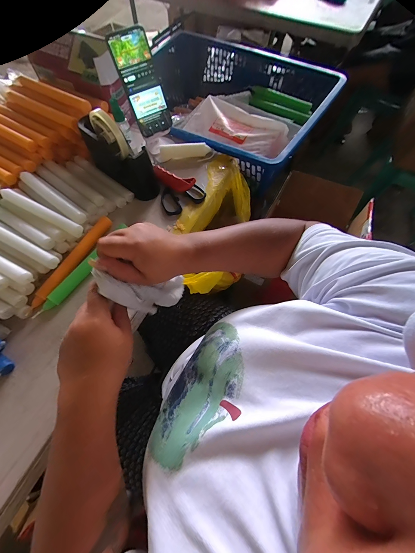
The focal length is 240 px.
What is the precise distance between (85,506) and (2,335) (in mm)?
302

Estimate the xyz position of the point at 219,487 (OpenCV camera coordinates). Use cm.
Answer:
(1.0, 16.7, 18.7)

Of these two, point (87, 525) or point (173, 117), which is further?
point (173, 117)

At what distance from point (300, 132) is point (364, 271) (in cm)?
47.5

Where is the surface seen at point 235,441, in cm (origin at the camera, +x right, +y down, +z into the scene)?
(2.4, 13.7, 19.7)

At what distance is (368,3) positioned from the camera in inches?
40.76

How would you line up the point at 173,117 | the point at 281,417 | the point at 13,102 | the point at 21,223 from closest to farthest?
the point at 281,417 < the point at 21,223 < the point at 13,102 < the point at 173,117

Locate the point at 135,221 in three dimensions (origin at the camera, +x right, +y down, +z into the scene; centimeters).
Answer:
(-15.3, -11.7, 50.2)

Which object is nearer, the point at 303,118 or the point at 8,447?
the point at 8,447

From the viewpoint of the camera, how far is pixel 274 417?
0.191 m

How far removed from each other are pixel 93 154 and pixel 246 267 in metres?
0.438

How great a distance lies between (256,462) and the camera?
0.608 ft

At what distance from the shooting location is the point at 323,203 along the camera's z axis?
0.918m

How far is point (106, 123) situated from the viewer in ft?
1.429

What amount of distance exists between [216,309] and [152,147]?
432mm

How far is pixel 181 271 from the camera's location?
30.2 cm

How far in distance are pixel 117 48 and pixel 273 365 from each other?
1.907ft

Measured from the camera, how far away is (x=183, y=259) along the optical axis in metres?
0.298

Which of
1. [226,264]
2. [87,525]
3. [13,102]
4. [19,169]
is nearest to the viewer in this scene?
[87,525]

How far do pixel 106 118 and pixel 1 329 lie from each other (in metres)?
0.409

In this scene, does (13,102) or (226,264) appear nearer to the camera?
(226,264)

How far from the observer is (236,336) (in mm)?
270

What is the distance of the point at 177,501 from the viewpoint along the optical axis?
0.656ft
